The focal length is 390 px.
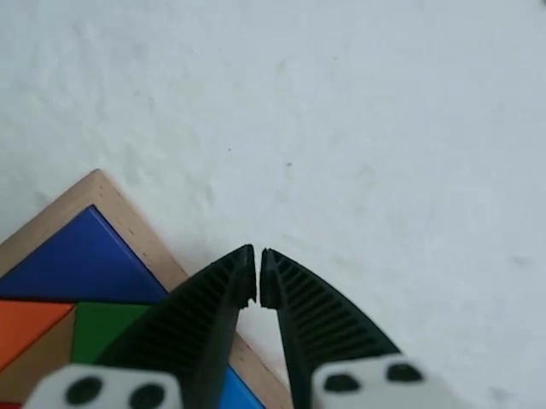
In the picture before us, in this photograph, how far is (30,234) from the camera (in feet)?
0.523

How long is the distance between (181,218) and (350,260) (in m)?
0.075

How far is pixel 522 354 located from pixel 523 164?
82mm

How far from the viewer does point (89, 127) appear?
0.169 meters

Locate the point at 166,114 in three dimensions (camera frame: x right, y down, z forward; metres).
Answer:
(-0.045, -0.037, 0.170)

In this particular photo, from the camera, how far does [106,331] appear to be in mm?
144

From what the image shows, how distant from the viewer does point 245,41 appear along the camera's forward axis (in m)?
0.171

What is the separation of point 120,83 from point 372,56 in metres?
0.111

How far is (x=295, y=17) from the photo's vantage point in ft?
0.564

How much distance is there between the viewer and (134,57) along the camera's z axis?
17.1 centimetres

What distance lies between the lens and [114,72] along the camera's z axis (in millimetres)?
171

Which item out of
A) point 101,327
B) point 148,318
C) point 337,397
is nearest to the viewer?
point 337,397

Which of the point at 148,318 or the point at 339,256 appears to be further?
the point at 339,256

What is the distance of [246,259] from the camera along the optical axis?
12.2 cm

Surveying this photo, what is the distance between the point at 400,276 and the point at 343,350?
3.68 inches

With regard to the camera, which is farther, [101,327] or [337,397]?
[101,327]

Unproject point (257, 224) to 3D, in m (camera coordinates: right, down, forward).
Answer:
(-0.005, 0.012, 0.168)

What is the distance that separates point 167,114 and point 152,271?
6.8 cm

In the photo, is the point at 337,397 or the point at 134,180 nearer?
the point at 337,397

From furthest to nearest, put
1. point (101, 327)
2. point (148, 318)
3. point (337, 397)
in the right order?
point (101, 327), point (148, 318), point (337, 397)

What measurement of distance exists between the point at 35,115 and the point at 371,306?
0.168 m

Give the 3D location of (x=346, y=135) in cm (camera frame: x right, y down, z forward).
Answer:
(3.4, -2.7, 16.9)

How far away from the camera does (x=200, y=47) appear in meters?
0.172
